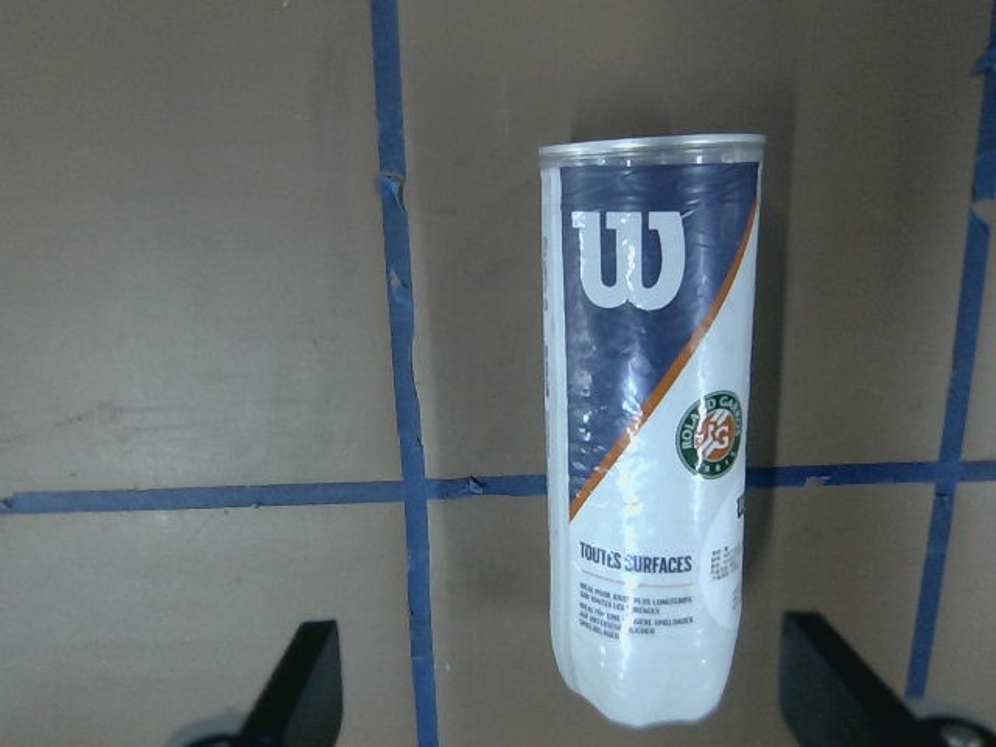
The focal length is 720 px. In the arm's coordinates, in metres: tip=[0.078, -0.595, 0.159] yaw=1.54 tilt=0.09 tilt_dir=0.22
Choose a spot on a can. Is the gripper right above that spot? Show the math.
Can: pixel (648, 217)
Spot straight below the gripper: (521, 437)
Error right in the image ≈ 0.036 m
Error up in the image ≈ 0.091 m
Image right, in the arm's axes = (cos(yaw), sin(yaw)) = (cos(1.54), sin(1.54)) = (0.031, 1.000)
Image up, in the arm's axes = (-sin(yaw), cos(yaw)) = (-1.000, 0.031)
Move = error right × image right + error up × image up = 0.036 × (0.031, 1.000) + 0.091 × (-1.000, 0.031) = (-0.090, 0.039) m
New position = tip + move = (0.078, -0.595) + (-0.090, 0.039) = (-0.012, -0.556) m
Distance to move = √((-0.090)² + 0.039²) = 0.098 m
Lined up (within 0.02 m)? 0.098 ≥ 0.02, so no
